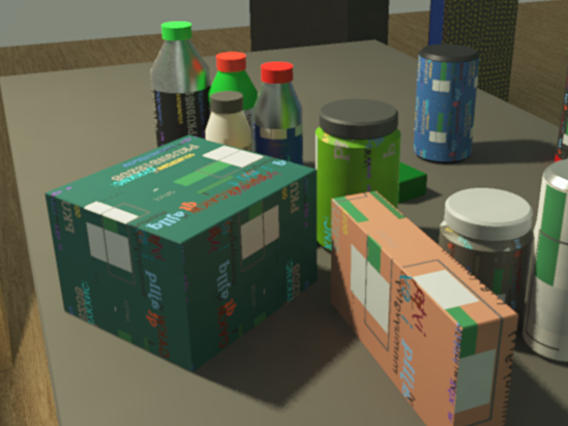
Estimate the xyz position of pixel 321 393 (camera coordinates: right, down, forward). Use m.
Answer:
(0.024, 0.117, 0.500)

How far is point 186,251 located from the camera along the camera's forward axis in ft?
1.60

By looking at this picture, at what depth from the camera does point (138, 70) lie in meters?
1.22

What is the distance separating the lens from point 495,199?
1.767 feet

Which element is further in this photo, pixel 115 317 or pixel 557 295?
pixel 115 317

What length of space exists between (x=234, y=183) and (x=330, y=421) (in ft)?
0.61

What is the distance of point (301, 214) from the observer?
0.58 meters

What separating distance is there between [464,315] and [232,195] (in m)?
0.20

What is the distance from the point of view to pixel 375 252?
0.50 meters

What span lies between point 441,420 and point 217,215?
0.19m

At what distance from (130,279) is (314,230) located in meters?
0.15

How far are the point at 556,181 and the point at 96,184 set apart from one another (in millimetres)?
320

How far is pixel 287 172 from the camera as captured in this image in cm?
57.9

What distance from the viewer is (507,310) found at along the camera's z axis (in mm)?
419

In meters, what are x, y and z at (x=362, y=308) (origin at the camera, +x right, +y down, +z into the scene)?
(0.055, 0.067, 0.536)

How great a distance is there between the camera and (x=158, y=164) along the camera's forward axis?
0.60 metres

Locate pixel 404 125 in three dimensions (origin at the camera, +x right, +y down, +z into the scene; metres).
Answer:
(0.153, -0.111, 0.966)

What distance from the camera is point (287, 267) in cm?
58.4

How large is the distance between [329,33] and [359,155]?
3.977ft
